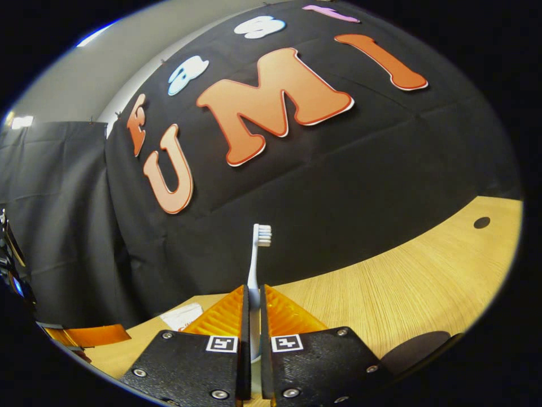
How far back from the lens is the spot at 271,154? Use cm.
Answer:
44
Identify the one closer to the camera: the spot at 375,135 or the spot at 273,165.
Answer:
spot at 375,135
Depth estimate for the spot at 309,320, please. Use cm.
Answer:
8
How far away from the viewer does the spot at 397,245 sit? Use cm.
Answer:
38
